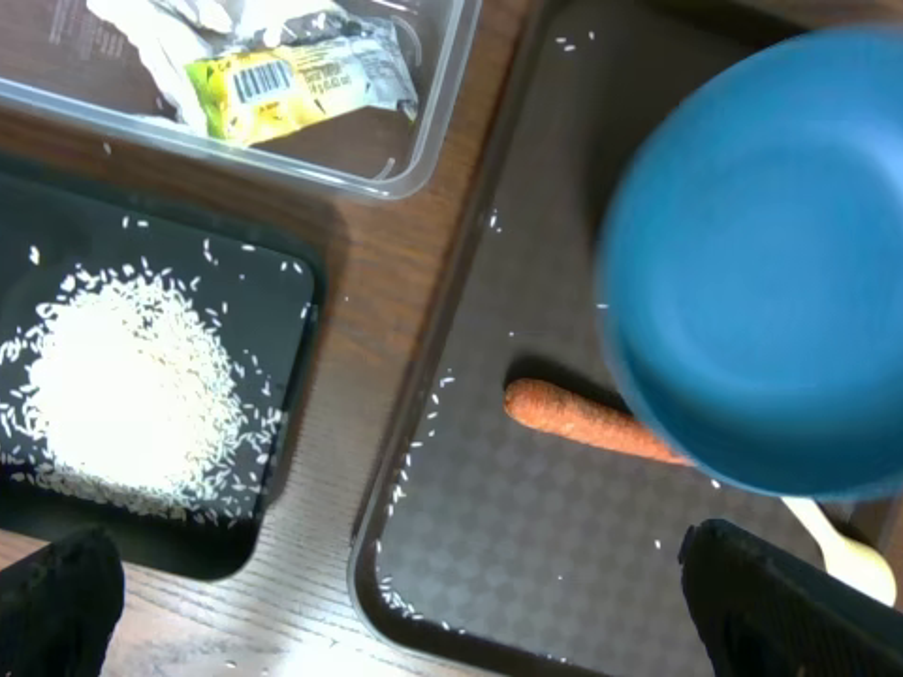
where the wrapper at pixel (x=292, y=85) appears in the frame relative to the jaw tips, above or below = above
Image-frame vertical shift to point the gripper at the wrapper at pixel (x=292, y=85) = up
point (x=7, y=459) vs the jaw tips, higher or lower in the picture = higher
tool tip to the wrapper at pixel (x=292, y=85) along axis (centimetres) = 24.3
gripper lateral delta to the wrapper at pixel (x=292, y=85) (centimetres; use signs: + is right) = -5.0
